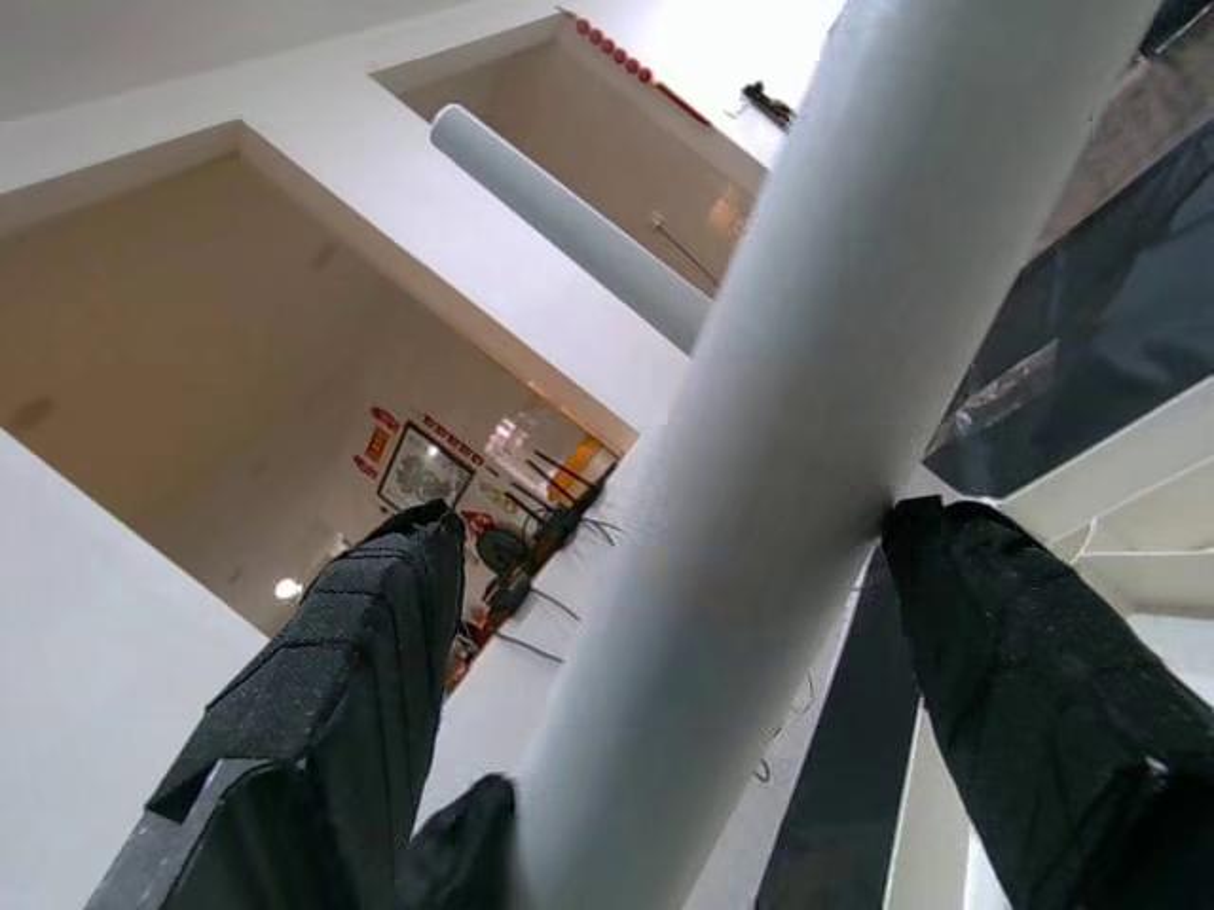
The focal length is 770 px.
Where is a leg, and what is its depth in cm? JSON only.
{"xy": [835, 416], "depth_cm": 8.7}
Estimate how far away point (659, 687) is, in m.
0.10
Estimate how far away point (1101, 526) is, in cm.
33.2
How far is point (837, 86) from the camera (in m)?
0.08
